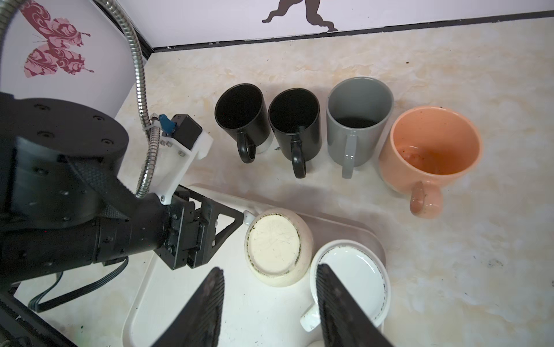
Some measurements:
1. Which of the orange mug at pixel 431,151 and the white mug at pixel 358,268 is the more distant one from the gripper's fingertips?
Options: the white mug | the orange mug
the orange mug
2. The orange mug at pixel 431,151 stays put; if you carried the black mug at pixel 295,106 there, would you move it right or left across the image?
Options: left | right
right
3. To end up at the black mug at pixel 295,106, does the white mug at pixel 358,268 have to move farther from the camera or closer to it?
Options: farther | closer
farther
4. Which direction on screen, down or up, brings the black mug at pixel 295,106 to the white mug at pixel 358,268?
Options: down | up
down
